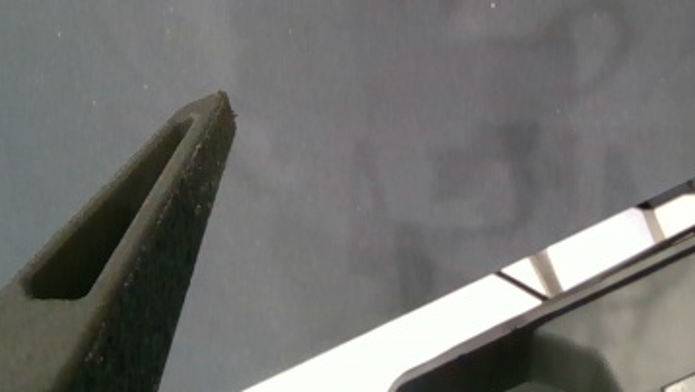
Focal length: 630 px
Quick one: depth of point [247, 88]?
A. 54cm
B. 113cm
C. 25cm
C

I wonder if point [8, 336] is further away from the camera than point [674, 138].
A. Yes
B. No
B

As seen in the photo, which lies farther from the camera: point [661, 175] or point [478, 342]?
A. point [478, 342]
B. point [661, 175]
A

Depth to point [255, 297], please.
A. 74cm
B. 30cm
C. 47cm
B

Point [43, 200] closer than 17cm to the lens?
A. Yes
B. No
B

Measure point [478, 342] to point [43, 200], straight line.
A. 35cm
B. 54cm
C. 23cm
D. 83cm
C

